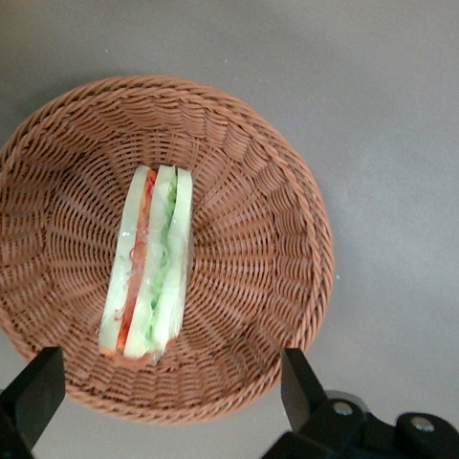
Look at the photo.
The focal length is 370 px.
Horizontally in the photo, is the path from the sandwich at [148, 272] to the basket at [269, 201] to the right or to the left? Format: JSON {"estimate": "right"}
Ignoring horizontal offset, is the sandwich at [148, 272] down or up from the basket at [269, 201] in the frame? Format: JSON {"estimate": "down"}
